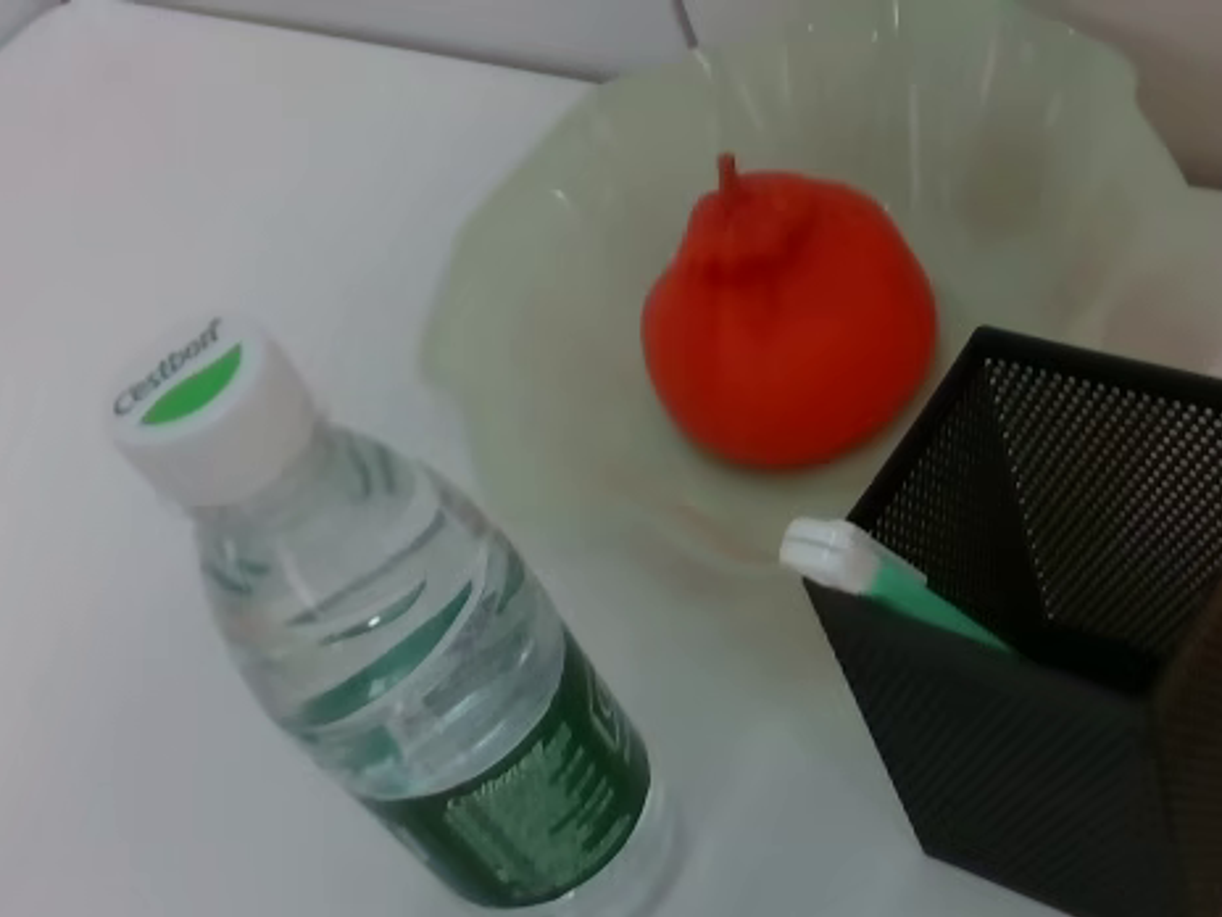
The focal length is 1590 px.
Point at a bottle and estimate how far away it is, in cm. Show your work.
Position in the image: (398, 639)
Opposite edges: (294, 735), (499, 530)
Span in the image = sqrt((499 - 294)^2 + (735 - 530)^2) = 290 px
Actual span ≈ 5.7 cm
Distance = focal length * actual span / span in the image = 1590 * 5.7 / 290 = 31.3 cm
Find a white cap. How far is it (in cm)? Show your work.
Position in the image: (212, 415)
Opposite edges: (149, 478), (279, 348)
Span in the image = sqrt((279 - 149)^2 + (478 - 348)^2) = 184 px
Actual span ≈ 3.1 cm
Distance = focal length * actual span / span in the image = 1590 * 3.1 / 184 = 26.8 cm
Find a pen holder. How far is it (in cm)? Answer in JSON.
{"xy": [1112, 507], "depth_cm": 34.6}
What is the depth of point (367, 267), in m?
0.58
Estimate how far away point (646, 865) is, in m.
0.38
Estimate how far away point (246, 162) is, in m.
0.65
